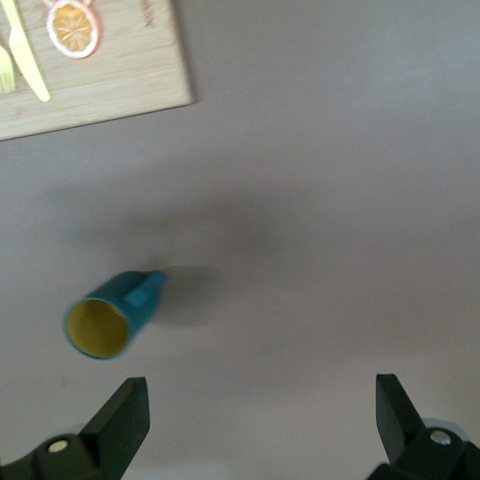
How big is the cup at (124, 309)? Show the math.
Actual span ≈ 13.0 cm
Edge pixels: (72, 344), (163, 284)
Span in the image = √((163 - 72)² + (344 - 284)²) = 109 px
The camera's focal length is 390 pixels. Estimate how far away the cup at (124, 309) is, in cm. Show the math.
Depth = focal length × actual span / span in the image = 390 × 13.0 / 109 = 46.5 cm
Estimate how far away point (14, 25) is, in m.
0.424
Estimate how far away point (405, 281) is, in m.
0.510
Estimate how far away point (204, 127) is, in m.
0.468
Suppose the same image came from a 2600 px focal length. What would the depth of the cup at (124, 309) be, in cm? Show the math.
Depth = focal length × actual span / span in the image = 2600 × 13.0 / 109 = 310.1 cm
